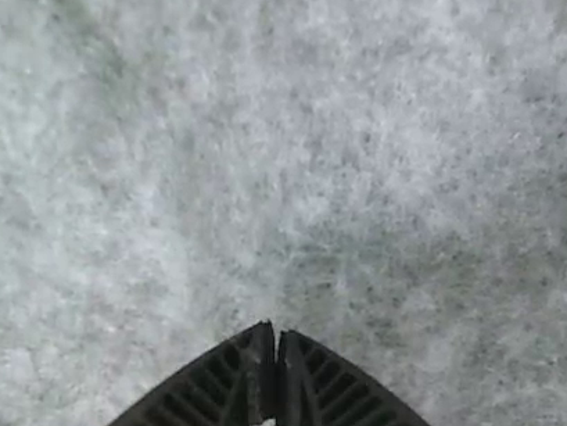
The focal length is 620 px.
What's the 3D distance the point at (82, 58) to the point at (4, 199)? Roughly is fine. 0.03 m
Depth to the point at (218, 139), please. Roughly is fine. 0.12 m
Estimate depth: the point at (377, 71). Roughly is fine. 0.12 m
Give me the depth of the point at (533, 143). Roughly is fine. 0.12 m
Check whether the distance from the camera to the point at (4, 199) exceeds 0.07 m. yes
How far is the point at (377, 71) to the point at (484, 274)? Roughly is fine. 0.05 m
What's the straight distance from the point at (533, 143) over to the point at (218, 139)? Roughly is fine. 0.06 m
